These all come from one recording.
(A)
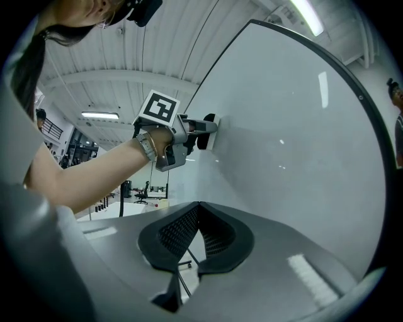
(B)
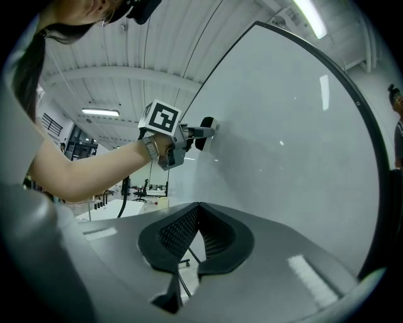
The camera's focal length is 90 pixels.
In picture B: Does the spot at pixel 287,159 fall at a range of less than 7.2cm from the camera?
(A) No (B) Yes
(A)
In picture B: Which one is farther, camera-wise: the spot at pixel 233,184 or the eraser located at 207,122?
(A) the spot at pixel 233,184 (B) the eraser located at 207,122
(B)
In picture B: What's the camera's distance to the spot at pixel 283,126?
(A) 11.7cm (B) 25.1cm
(A)
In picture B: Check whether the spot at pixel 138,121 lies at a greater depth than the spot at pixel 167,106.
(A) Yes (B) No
(A)
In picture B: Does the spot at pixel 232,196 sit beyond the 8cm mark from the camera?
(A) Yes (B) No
(A)
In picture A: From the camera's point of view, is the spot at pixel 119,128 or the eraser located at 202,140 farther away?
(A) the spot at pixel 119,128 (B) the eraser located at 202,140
(A)
